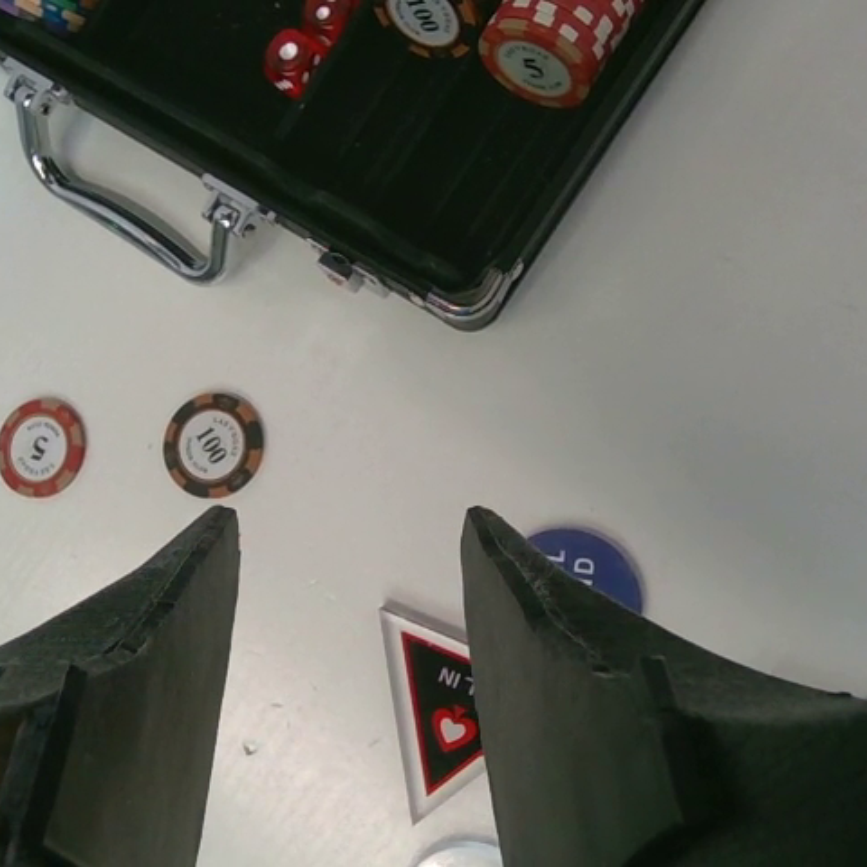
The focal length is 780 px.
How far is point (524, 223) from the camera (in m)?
0.243
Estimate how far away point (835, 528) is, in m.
0.241
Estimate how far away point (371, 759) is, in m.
0.268
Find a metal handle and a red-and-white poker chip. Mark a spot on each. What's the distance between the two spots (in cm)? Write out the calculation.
Metal handle: at (232, 212), depth ~ 27.2 cm
Red-and-white poker chip: at (40, 443), depth ~ 31.5 cm
Gap in the image plane ~ 11.7 cm
Depth gap = 31.5 - 27.2 = 4.3 cm
Total distance = sqrt(gap in the image plane**2 + depth gap**2) = sqrt(11.7**2 + 4.3**2) = 12.5 cm
